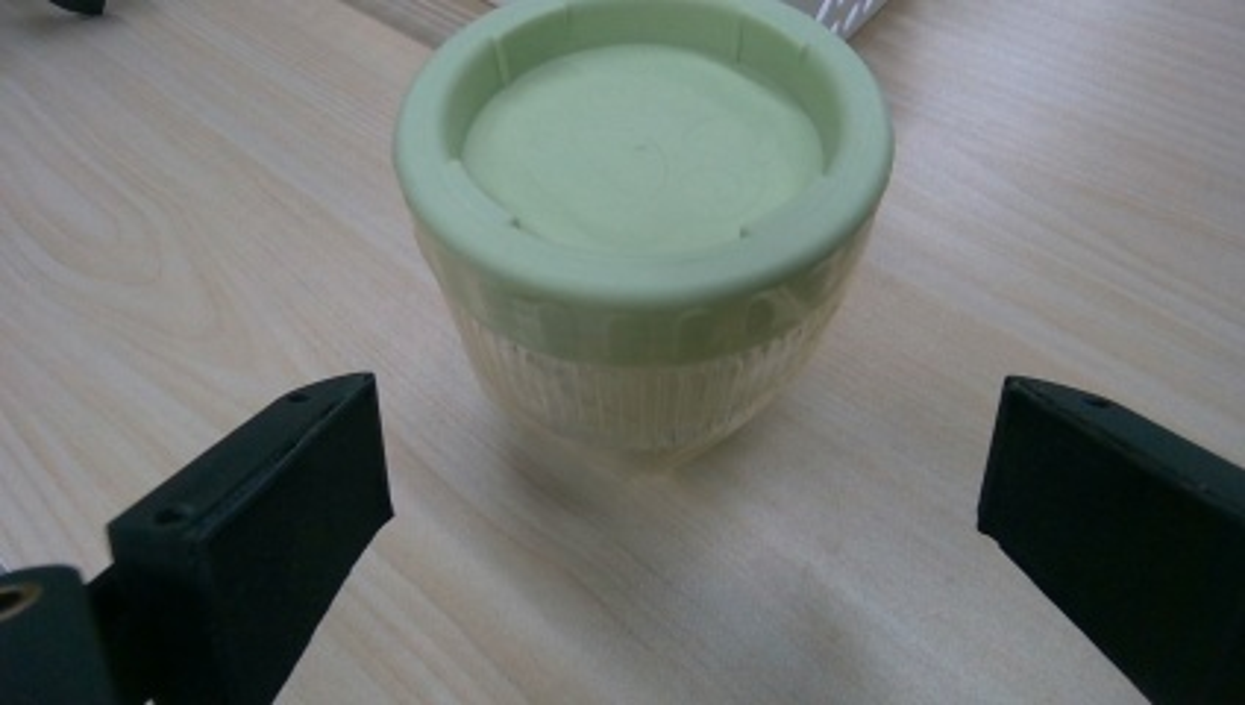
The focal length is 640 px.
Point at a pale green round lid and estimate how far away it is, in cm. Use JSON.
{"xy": [641, 142], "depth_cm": 11.1}
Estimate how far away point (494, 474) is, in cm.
14.9
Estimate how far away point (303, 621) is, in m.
0.071
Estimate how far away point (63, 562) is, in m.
0.139
